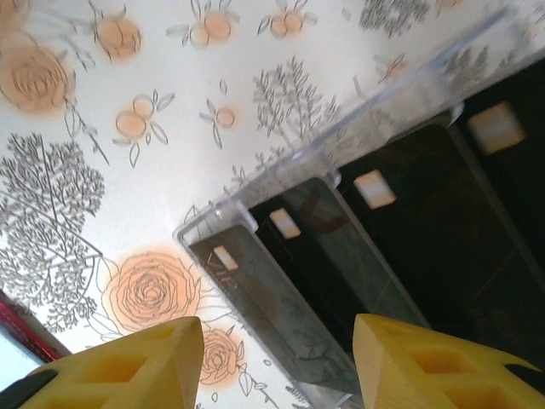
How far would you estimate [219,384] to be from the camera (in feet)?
0.53

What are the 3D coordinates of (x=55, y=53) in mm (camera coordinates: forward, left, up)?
(141, 94, 65)

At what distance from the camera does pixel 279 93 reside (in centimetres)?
16.2

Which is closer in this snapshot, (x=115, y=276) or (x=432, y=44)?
(x=115, y=276)

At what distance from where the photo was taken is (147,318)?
0.502ft

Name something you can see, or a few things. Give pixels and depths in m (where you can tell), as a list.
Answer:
- credit cards (426, 221): 0.091 m
- clear plastic slotted rack (341, 145)

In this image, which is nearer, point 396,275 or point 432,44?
point 396,275

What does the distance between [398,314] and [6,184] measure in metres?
0.16

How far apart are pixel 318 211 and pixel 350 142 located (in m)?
0.08

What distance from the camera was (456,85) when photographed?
18.2cm

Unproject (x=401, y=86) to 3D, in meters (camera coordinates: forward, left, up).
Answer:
(0.175, -0.067, 0.062)

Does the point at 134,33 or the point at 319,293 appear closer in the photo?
the point at 319,293

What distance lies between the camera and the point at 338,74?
168 mm

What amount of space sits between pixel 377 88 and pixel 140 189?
12.8 centimetres

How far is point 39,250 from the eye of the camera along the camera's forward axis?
0.14 metres

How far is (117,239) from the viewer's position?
0.15 m

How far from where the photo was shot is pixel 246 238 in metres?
0.12

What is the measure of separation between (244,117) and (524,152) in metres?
0.11
